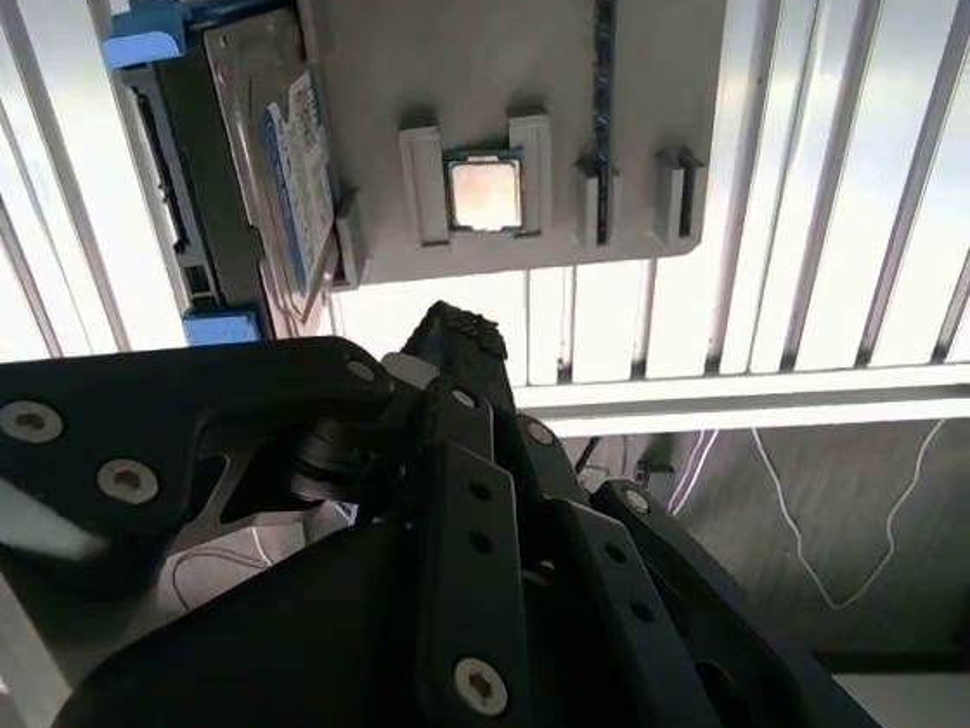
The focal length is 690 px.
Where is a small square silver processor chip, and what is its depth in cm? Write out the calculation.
Pixel: (487, 200)
Edge pixels: (484, 156), (486, 230)
Size in the image = √((486 − 484)² + (230 − 156)²) = 74 px
Actual size ≈ 3.3 cm
Distance = focal length × actual size / size in the image = 690 × 3.3 / 74 = 30.8 cm
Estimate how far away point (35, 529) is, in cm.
6.7
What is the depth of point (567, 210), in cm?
31.8
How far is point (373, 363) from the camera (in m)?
0.117
